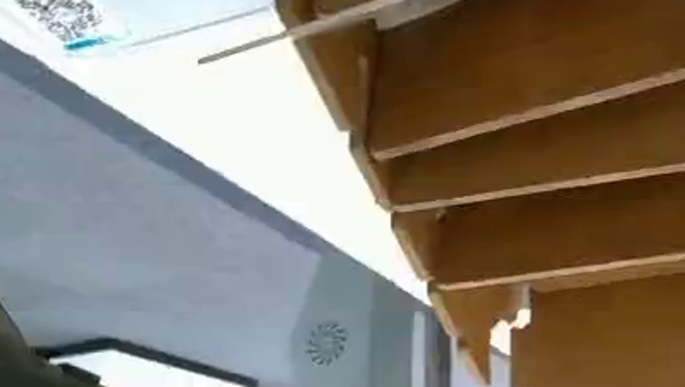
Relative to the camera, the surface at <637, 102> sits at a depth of 168 millimetres.
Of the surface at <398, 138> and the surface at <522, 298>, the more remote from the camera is the surface at <522, 298>.
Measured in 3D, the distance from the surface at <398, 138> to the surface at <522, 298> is 119 millimetres.
